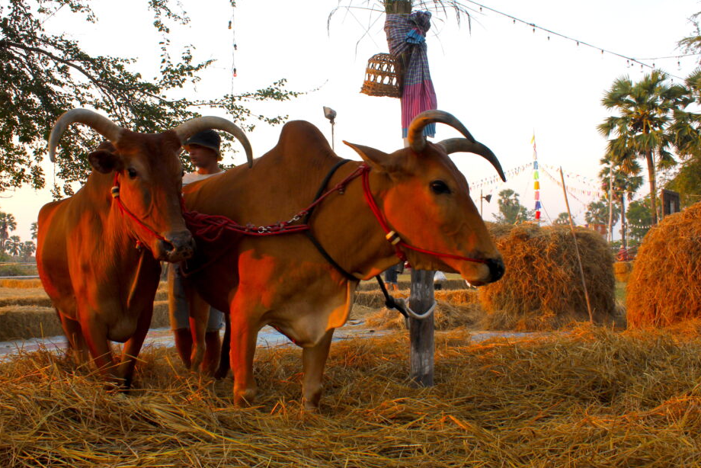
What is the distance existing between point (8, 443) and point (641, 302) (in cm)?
704

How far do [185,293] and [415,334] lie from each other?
1.70 meters

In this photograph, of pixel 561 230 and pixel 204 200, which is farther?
pixel 561 230

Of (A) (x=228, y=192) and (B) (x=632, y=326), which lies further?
(B) (x=632, y=326)

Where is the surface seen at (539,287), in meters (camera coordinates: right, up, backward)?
(3.16, -0.90, -9.69)

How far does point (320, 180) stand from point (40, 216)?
2.48 meters

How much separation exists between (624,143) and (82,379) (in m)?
27.7

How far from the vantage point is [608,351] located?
14.9 ft

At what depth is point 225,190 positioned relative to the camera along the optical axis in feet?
11.7

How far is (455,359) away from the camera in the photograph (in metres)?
5.01

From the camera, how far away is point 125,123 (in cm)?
752

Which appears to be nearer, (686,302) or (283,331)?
(283,331)

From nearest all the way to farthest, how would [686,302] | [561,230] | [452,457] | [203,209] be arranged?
[452,457] < [203,209] < [686,302] < [561,230]

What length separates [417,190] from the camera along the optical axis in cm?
305

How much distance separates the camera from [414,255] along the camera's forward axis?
10.2 feet

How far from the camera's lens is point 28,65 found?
23.9ft

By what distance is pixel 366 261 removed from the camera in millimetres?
3179

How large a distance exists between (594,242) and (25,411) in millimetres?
9621

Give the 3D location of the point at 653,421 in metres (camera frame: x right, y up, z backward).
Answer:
(1.54, -0.95, -2.94)

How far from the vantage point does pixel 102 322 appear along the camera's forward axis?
3286 millimetres

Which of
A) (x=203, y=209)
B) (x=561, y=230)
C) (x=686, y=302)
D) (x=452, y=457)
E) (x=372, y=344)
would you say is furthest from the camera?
(x=561, y=230)

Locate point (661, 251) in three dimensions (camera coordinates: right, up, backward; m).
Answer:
(3.81, -0.22, -7.10)

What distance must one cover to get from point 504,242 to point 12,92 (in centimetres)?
798
